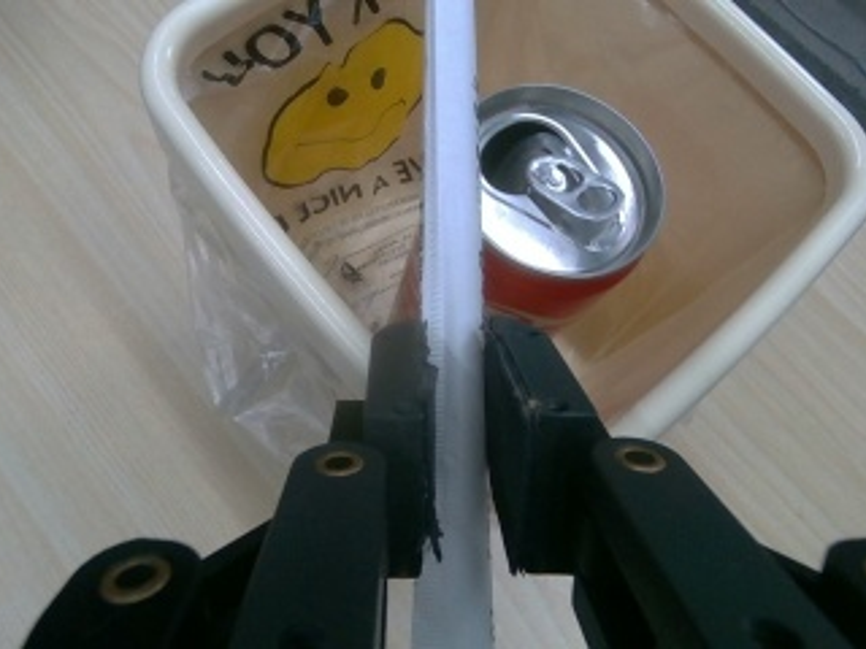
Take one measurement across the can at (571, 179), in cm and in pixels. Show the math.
True size ~ 5.7 cm
Edge pixels: (568, 91), (577, 309)
Size in pixels = sqrt((577 - 568)**2 + (309 - 91)**2) = 218 px
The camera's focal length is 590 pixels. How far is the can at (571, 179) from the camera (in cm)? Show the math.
Distance = focal length * true size / size in pixels = 590 * 5.7 / 218 = 15.4 cm
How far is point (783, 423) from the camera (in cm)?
29.2
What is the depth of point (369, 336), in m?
0.126
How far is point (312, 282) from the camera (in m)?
0.129
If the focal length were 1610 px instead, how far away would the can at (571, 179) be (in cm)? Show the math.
Distance = focal length * true size / size in pixels = 1610 * 5.7 / 218 = 42.1 cm
